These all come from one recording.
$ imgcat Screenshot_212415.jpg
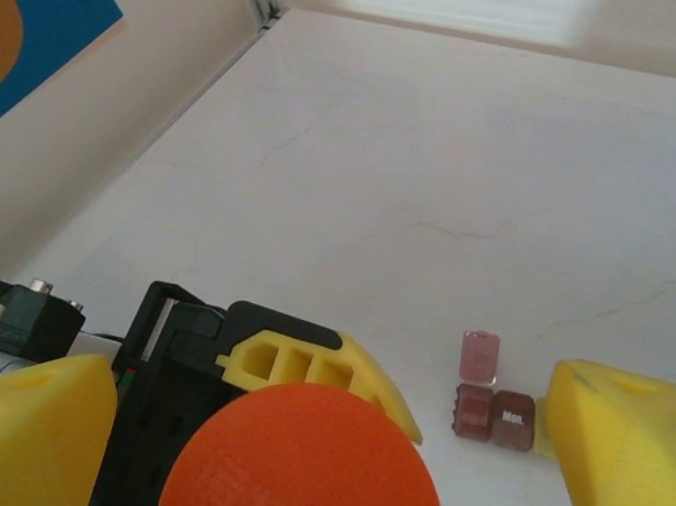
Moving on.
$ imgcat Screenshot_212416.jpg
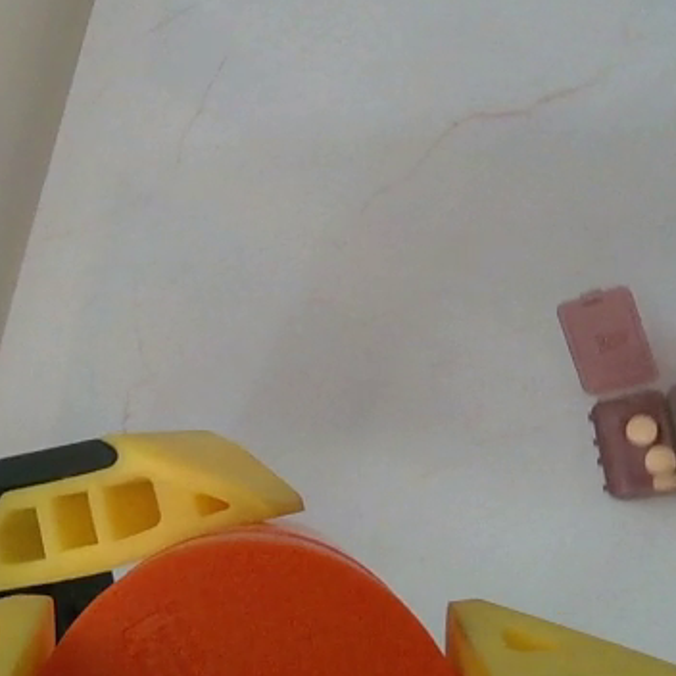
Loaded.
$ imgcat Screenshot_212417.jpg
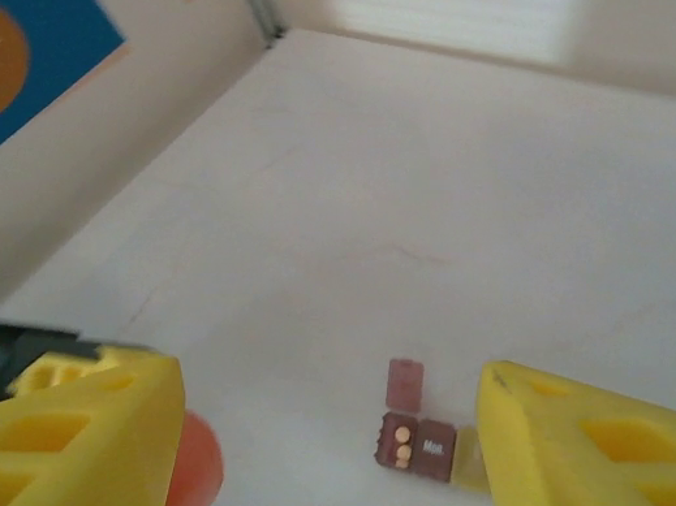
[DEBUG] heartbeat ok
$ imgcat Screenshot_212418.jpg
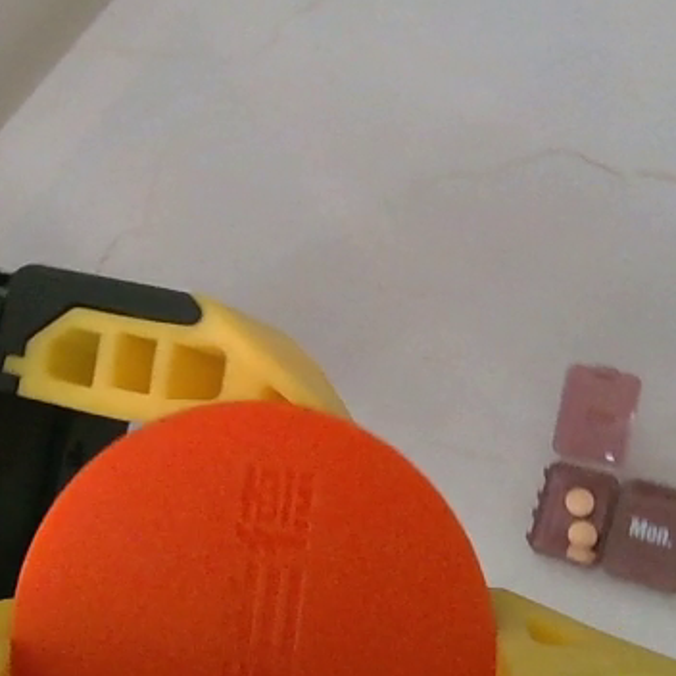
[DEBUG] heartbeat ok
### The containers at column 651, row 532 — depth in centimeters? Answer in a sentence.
The camera depth at the containers at column 651, row 532 is 28.3 cm.

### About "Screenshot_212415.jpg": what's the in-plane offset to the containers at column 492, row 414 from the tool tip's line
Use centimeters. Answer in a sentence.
Depth aside, aligning with the containers at column 492, row 414 needs a move of 12.4 cm right and 24.3 cm down.

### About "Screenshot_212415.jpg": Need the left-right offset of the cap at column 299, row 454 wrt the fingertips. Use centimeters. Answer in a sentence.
Taken left-right from the claw, the cap at column 299, row 454 is located 0.5 cm left.

